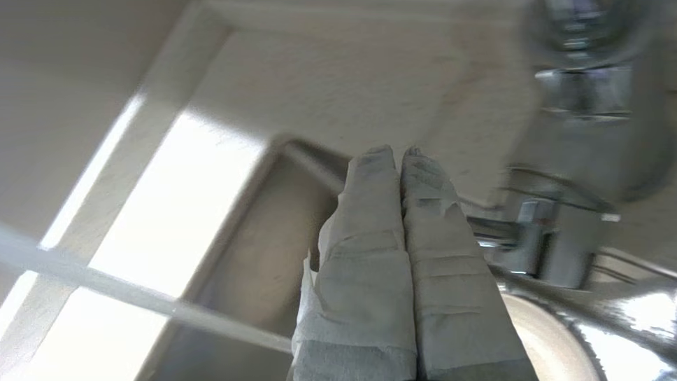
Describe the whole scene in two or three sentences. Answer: Two gripper fingers wrapped in wrinkled grey material point into what looks like a sink area, with a recessed basin behind them. Blurry shiny metallic shapes fill the right side, with part of a pale, round-edged object near the bottom. A thin pale strip crosses the lower left in front of a bright reflective surface.
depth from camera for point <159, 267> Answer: around 39.4 centimetres
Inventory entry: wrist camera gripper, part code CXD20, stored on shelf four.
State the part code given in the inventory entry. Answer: Part code CXD20
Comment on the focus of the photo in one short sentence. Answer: The gripper fingers are fairly sharp, while the background is blurry.
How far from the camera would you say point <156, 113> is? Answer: around 44.3 centimetres
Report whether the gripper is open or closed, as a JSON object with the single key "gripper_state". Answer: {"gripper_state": "closed"}
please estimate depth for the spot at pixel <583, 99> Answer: around 15.2 centimetres
